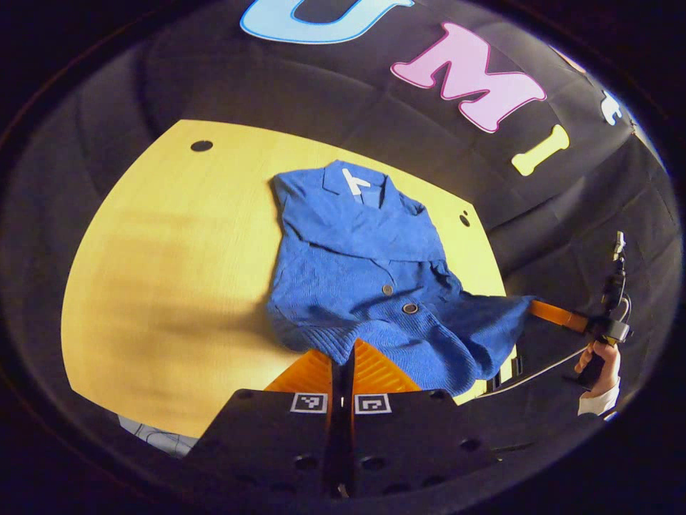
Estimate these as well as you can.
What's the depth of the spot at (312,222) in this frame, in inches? The spot at (312,222) sits 16 in from the camera.
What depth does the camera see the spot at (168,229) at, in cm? Measured from the camera, the spot at (168,229) is 31 cm away.
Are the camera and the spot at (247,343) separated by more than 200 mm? Yes.
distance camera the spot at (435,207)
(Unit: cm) From the lens, the spot at (435,207) is about 68 cm away.
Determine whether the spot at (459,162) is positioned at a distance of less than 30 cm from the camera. No.
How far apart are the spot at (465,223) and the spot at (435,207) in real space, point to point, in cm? The actual distance between the spot at (465,223) and the spot at (435,207) is close to 15 cm.
